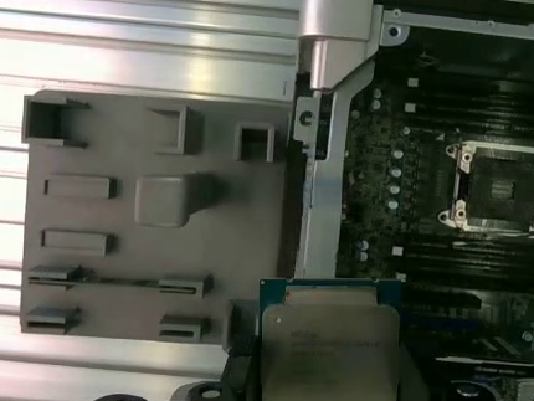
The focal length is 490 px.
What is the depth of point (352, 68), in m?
0.260
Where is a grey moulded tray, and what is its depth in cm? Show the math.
Pixel: (150, 240)
Edge pixels: (26, 210), (281, 226)
Apparent size = √((281 − 26)² + (226 − 210)²) = 256 px
Actual size ≈ 21.7 cm
Depth = focal length × actual size ÷ apparent size = 490 × 21.7 ÷ 256 = 41.5 cm
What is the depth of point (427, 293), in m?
0.410
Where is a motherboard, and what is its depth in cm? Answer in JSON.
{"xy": [509, 196], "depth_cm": 40.8}
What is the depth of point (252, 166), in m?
0.420
